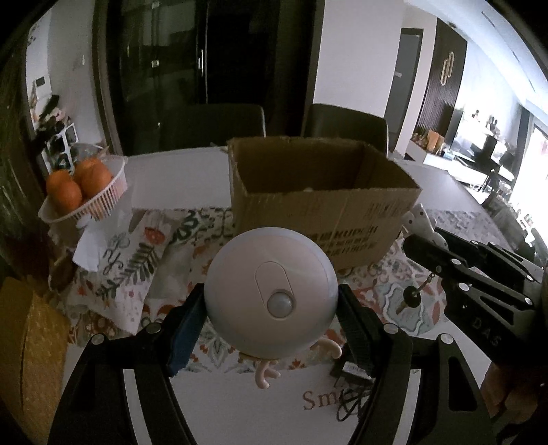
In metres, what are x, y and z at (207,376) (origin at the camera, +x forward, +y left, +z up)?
(0.196, 0.075, -0.168)

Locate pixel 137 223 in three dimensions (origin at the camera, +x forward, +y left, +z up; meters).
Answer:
(0.268, 0.199, 0.014)

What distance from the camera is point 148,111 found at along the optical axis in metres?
1.193

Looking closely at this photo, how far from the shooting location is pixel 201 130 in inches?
23.94

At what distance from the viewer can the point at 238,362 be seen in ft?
0.699

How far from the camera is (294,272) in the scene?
9.5cm

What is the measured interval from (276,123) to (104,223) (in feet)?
5.194

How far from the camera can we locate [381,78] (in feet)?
3.479

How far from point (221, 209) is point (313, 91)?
1.226 metres

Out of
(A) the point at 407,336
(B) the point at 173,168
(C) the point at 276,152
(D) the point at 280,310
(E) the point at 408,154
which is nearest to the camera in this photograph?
(A) the point at 407,336

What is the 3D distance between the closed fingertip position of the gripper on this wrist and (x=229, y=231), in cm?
24.1

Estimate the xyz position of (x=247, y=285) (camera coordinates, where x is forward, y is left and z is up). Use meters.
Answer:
(0.093, 0.011, -0.024)

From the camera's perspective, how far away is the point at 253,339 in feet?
0.286

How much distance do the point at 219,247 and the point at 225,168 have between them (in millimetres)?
256

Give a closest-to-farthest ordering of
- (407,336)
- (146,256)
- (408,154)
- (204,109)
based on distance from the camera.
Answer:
(407,336) → (146,256) → (204,109) → (408,154)

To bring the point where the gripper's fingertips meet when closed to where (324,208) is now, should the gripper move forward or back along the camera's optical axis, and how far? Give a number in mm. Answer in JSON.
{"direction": "forward", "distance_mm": 72}

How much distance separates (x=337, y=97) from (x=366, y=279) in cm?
138.1

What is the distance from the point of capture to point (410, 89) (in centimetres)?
190.2

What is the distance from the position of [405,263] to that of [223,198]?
1.237ft

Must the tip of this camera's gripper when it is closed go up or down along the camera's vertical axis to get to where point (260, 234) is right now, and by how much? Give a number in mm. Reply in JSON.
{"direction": "up", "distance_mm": 34}

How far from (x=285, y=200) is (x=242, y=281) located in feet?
0.351

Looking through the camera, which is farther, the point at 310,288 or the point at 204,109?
the point at 204,109

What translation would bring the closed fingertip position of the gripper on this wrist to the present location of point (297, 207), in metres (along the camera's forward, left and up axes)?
(0.063, -0.024, 0.058)

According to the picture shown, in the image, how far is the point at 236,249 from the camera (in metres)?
0.101

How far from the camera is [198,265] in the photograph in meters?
0.304

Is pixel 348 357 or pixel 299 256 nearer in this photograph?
pixel 299 256

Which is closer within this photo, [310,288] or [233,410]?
[310,288]
